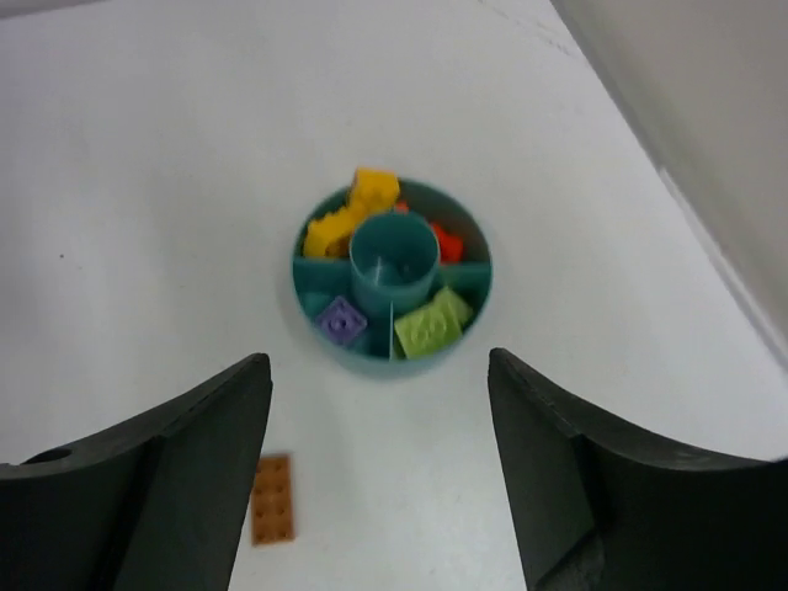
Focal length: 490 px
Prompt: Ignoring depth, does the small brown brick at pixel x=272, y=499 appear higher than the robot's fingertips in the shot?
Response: no

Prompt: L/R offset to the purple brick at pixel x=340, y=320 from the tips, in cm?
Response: left: 3.8 centimeters

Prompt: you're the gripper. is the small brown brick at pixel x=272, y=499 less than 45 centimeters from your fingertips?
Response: yes

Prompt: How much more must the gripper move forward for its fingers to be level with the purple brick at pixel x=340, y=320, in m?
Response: about 0.152 meters

